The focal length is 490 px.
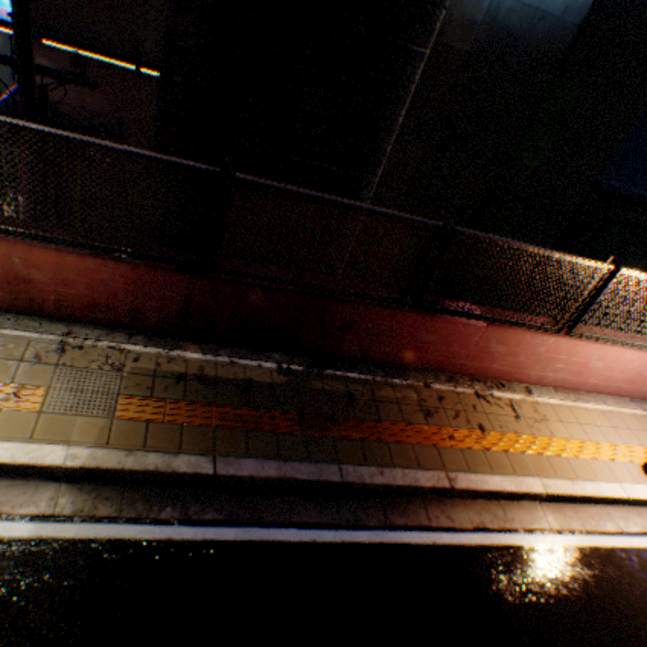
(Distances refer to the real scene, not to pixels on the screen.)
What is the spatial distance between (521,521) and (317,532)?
8.72 feet

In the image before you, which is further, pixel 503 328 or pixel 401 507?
pixel 503 328

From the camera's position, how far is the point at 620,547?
19.7 feet

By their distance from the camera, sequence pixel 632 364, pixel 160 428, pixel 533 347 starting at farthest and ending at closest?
pixel 632 364, pixel 533 347, pixel 160 428

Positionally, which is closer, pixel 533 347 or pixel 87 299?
pixel 87 299

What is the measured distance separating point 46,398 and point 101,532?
153cm

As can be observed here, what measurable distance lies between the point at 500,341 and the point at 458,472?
7.02 feet

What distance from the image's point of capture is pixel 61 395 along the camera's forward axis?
16.3 feet

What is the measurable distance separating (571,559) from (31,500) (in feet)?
19.2

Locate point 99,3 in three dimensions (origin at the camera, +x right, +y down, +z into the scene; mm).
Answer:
(-5788, -8182, 13098)

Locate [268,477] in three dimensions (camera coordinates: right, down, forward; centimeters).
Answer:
(-57, 162, 496)

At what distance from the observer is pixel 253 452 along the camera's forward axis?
16.8 feet

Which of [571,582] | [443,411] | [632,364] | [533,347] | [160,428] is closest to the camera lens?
[160,428]

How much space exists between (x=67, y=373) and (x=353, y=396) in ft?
11.1

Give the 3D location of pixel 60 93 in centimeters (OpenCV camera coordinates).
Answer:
(-748, -645, 1420)

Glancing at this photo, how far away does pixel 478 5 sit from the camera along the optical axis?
14.5 metres

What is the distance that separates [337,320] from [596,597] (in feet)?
14.3

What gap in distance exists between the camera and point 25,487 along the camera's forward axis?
4290 millimetres

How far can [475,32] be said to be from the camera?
14879 mm

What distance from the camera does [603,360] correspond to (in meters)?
7.64

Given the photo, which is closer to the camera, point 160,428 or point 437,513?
point 160,428

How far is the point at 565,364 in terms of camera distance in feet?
24.8

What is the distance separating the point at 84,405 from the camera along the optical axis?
494 centimetres
